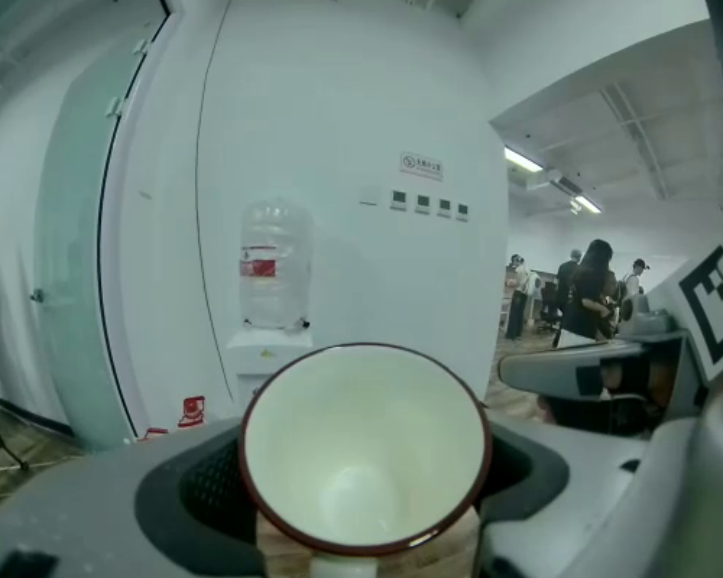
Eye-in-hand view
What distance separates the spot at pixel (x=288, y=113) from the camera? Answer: 33.9 in
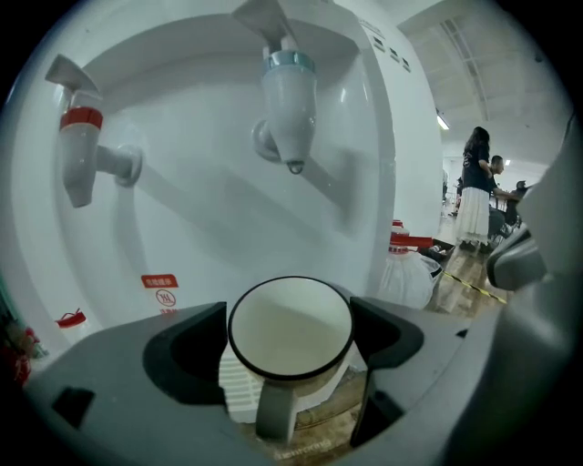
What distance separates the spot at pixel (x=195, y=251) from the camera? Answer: 3.3 in
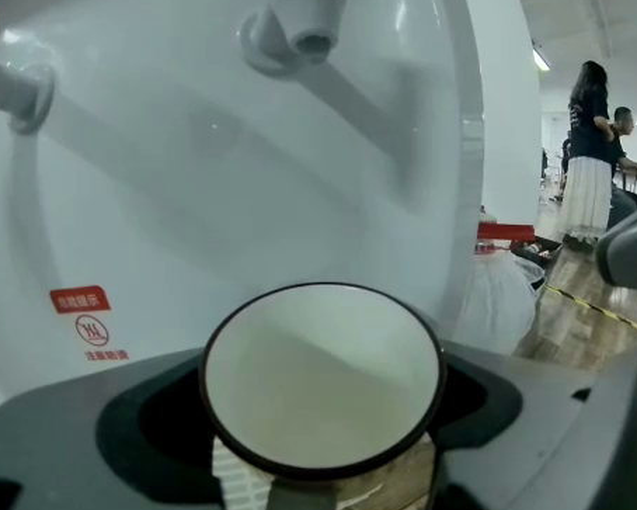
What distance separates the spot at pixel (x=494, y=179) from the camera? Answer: 20.0 in
